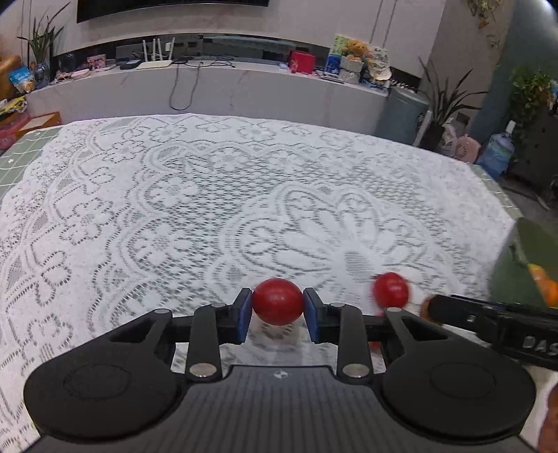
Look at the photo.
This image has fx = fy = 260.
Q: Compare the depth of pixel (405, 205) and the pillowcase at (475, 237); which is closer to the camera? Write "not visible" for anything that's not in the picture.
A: not visible
Q: At which pixel can you see a round red fruit, and how far away, in m? Write "not visible" for anything that's not in the picture.
A: (278, 296), 0.14 metres
Q: How far is pixel (145, 327) from pixel (135, 123)? Give it in m. Roughly is fine.
A: Looks like 0.41 metres.
